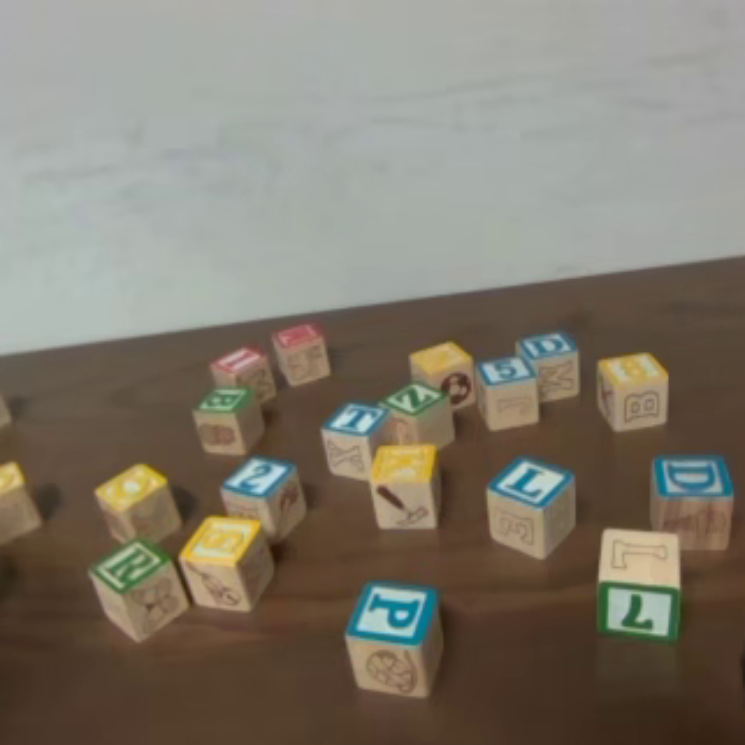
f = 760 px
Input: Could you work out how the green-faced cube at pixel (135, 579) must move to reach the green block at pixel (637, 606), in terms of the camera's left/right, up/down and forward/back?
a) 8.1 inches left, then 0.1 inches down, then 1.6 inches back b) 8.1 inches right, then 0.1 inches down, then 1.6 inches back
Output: b) 8.1 inches right, then 0.1 inches down, then 1.6 inches back
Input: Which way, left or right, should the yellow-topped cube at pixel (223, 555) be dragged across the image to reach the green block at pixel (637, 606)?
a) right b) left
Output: a) right
